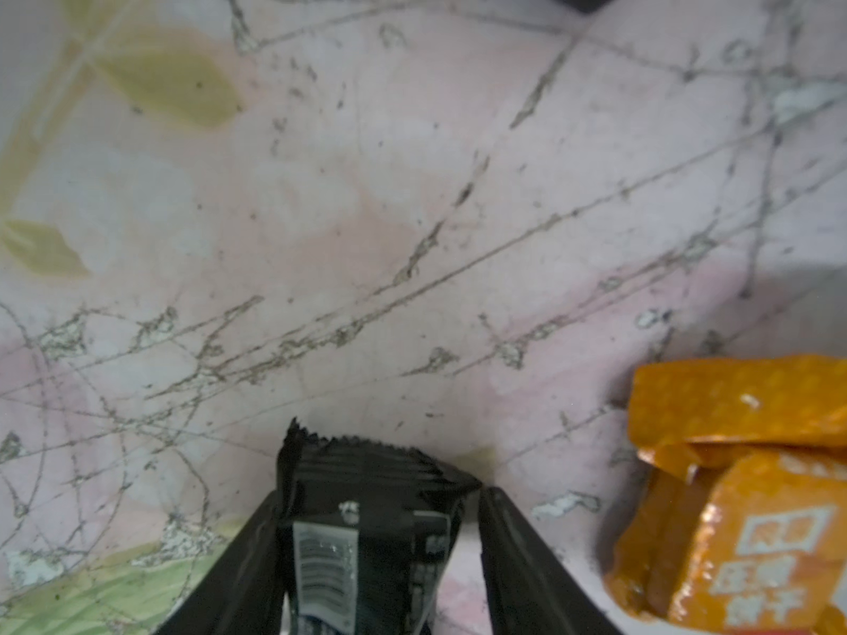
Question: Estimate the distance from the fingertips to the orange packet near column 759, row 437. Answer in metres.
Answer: 0.082 m.

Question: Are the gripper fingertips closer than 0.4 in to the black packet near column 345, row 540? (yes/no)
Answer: No.

